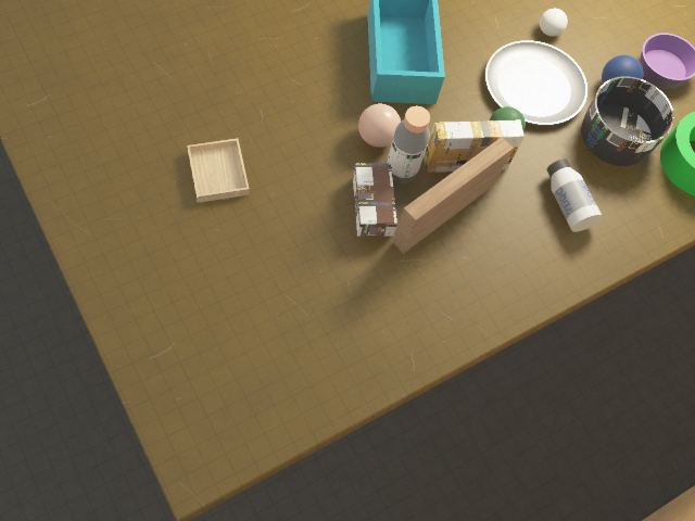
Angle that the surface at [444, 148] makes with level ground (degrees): 90
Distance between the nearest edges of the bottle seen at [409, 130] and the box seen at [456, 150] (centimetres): 1.1
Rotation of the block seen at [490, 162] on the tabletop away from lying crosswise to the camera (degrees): 41
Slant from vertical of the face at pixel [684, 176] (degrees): 0
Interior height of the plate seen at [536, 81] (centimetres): 1.0
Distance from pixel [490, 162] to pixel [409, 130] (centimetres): 10.7
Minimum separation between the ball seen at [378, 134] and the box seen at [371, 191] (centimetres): 3.5
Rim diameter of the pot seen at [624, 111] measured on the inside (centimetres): 10.4
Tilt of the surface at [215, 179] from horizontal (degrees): 0
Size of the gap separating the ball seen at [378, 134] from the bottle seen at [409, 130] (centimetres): 0.9
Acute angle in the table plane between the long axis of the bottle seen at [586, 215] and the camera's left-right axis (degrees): 71
